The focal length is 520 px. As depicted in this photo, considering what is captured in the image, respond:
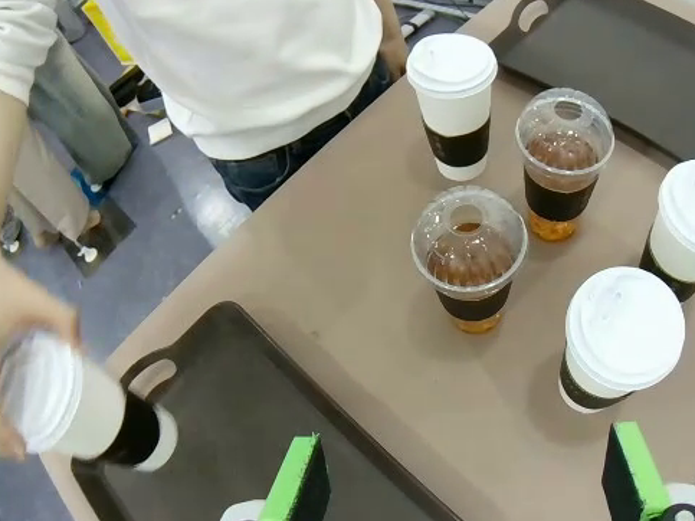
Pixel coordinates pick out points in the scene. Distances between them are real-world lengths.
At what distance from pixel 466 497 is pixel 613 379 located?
0.203m

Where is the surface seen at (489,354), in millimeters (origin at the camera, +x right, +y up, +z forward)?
(142, -94, 503)

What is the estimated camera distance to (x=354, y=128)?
0.689 meters

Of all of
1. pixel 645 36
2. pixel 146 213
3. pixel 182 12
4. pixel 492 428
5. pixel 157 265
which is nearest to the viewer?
pixel 492 428

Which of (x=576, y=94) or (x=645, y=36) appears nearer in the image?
(x=576, y=94)

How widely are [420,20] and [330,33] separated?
174.3 cm

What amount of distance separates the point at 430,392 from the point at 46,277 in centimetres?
194.7

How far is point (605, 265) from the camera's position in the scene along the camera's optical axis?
516 mm

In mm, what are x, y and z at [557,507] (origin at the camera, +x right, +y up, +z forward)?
(193, -225, 416)

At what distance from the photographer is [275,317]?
1.907 feet

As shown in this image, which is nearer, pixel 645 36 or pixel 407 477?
pixel 407 477

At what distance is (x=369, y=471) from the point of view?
47.2 centimetres

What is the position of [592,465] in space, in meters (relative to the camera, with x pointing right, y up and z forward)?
(0.229, -0.190, 0.425)

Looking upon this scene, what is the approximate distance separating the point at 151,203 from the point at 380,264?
159.9cm

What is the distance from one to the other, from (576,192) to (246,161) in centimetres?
47.4

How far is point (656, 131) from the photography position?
0.574m

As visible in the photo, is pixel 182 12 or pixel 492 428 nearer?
pixel 492 428

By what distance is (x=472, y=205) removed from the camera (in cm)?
39.4

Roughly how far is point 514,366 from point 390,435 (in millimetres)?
140

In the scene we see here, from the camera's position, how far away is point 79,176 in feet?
6.748

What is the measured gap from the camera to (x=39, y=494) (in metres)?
1.434

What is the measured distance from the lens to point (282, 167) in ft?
2.549

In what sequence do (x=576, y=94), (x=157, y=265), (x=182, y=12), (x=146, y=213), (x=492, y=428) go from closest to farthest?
(x=576, y=94)
(x=492, y=428)
(x=182, y=12)
(x=157, y=265)
(x=146, y=213)
